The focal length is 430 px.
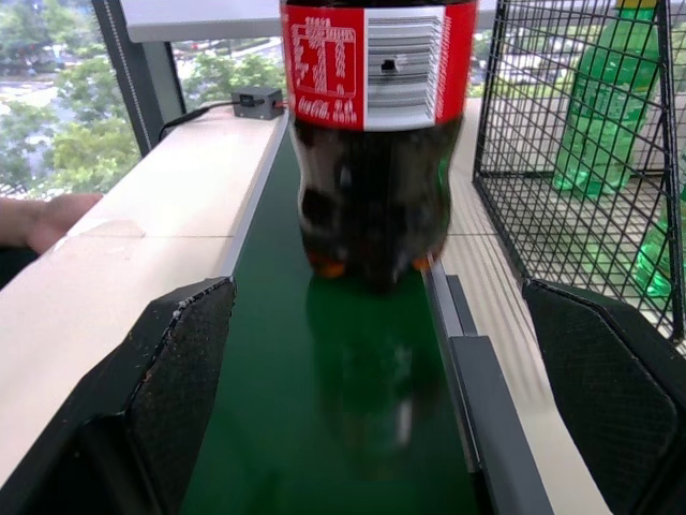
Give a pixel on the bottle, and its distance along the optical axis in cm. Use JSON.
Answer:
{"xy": [374, 140], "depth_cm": 14.0}

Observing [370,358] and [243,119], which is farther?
[243,119]

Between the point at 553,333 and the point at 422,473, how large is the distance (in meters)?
0.052

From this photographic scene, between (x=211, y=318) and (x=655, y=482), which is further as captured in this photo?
(x=211, y=318)

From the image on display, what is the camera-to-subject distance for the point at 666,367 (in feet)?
0.198

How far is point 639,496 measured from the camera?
0.062 metres

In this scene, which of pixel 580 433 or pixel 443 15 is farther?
pixel 443 15

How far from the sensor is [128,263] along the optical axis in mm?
316

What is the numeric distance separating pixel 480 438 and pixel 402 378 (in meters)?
0.030

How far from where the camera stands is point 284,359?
0.468 feet

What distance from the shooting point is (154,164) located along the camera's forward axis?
18.45 inches

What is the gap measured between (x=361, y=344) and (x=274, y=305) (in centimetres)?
3.9

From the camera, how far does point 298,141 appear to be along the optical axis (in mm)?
158

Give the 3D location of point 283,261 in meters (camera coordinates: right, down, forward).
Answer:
(-0.026, 0.002, 0.188)

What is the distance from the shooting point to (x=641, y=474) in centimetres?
6.1

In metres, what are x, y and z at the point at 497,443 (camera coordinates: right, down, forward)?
(0.042, 0.051, 0.115)

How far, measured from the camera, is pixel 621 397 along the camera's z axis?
2.59 inches
